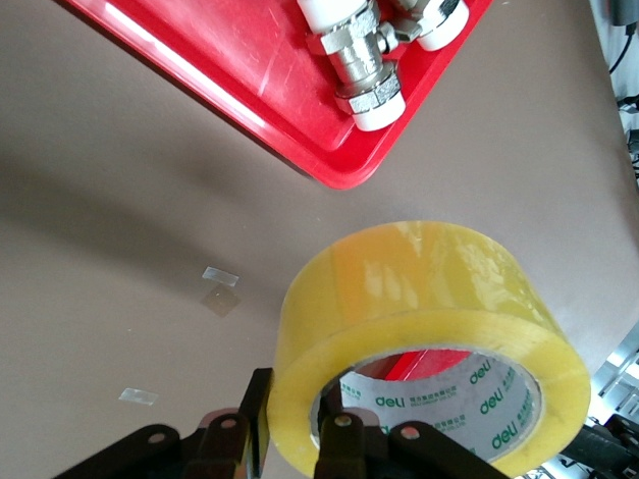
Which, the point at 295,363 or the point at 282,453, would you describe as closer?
the point at 295,363

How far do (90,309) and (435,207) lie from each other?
1.150 feet

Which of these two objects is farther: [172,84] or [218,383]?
[218,383]

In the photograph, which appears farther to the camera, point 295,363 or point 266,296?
point 266,296

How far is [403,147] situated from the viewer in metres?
0.39

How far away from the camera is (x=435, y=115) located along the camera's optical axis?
0.39 metres

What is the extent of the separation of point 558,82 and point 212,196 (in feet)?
1.37

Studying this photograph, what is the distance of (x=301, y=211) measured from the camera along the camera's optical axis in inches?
14.15

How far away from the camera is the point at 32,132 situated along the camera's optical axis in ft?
0.78

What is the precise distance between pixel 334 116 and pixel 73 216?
209 millimetres

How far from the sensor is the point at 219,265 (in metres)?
0.34

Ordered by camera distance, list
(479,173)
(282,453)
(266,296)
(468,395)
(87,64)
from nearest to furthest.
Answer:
(282,453)
(468,395)
(87,64)
(266,296)
(479,173)

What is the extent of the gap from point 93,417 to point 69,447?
0.04 meters

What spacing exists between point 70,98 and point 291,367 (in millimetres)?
224

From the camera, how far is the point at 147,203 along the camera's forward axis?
11.38 inches

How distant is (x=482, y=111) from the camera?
0.42m

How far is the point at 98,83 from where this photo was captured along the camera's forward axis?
0.800 feet

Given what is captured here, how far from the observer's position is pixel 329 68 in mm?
308

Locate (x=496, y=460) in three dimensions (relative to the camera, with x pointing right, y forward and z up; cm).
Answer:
(6.6, 14.5, -8.2)

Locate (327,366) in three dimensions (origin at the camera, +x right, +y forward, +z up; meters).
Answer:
(0.003, 0.121, -0.039)

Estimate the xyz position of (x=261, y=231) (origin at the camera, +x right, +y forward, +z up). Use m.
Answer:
(-0.051, 0.348, 0.007)

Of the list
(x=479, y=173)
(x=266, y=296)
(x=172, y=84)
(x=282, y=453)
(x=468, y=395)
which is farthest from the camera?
(x=479, y=173)

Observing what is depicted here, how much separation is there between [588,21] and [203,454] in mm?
558
